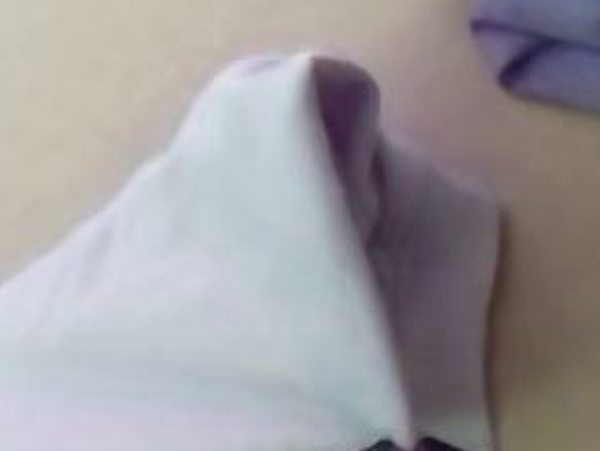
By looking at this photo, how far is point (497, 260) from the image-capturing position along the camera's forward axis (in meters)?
0.153

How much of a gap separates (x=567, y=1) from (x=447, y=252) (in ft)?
0.205

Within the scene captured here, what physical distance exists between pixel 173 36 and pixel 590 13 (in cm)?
12.2

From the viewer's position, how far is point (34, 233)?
214 millimetres

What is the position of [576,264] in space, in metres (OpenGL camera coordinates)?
(0.059, -0.008, -0.146)

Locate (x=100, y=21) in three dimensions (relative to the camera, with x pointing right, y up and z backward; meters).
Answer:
(-0.068, 0.068, -0.226)

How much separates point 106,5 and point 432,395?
0.166m

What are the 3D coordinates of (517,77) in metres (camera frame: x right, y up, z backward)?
(0.050, 0.035, -0.158)

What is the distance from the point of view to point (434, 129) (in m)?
0.167

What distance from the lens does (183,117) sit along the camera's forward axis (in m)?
0.199

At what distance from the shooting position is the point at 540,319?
0.480 feet

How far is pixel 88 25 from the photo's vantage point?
228mm

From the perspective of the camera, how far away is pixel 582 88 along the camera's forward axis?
0.493 ft

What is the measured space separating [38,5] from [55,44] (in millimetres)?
25

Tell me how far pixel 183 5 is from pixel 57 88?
0.052 metres

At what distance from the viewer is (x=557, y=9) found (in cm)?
14.7

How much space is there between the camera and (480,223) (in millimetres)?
155
